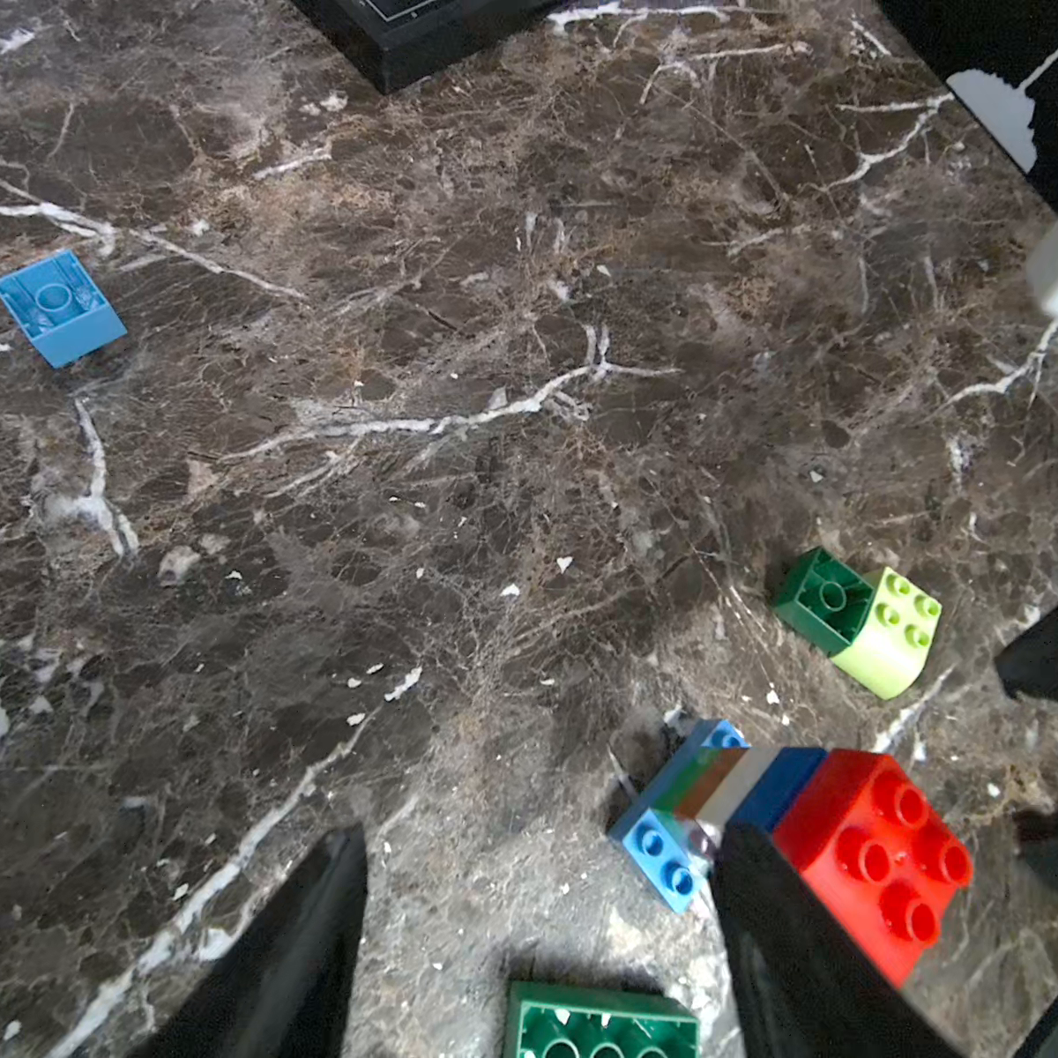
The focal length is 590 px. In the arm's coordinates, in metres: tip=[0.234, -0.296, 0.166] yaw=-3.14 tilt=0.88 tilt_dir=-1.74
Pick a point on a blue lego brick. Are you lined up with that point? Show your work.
Blue lego brick: pixel (55, 302)
Going straight down, the gripper lands at: (452, 805)
Error right in the image ≈ -0.176 m
Error up in the image ≈ 0.182 m
Image right, in the arm's axes = (cos(yaw), sin(yaw)) = (cos(-3.14), sin(-3.14)) = (-1.000, -0.002)
Image up, in the arm's axes = (-sin(yaw), cos(yaw)) = (0.002, -1.000)
Move = error right × image right + error up × image up = -0.176 × (-1.000, -0.002) + 0.182 × (0.002, -1.000) = (0.176, -0.182) m
Target = tip + move = (0.234, -0.296) + (0.176, -0.182) = (0.410, -0.478) m
Distance to move = √(0.176² + (-0.182)²) = 0.253 m
Lined up (within 0.02 m)? 0.253 ≥ 0.02, so no
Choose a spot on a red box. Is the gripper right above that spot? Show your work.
Red box: pixel (867, 843)
Going straight down, the gripper lands at: (452, 805)
Error right in the image ≈ 0.091 m
Error up in the image ≈ -0.004 m
Image right, in the arm's axes = (cos(yaw), sin(yaw)) = (cos(-3.14), sin(-3.14)) = (-1.000, -0.002)
Image up, in the arm's axes = (-sin(yaw), cos(yaw)) = (0.002, -1.000)
Move = error right × image right + error up × image up = 0.091 × (-1.000, -0.002) + (-0.004) × (0.002, -1.000) = (-0.091, 0.004) m
Target = tip + move = (0.234, -0.296) + (-0.091, 0.004) = (0.143, -0.292) m
Distance to move = √((-0.091)² + 0.004²) = 0.091 m
Lined up (within 0.02 m)? 0.091 ≥ 0.02, so no
